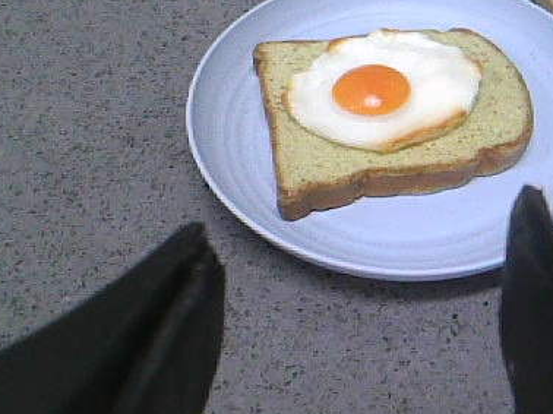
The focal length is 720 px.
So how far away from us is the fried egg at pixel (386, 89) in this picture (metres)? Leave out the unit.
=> 0.37
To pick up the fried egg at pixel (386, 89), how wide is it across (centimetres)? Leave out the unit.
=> 10
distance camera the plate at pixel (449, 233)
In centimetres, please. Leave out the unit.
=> 35
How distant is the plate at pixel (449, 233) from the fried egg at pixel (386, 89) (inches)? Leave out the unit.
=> 3
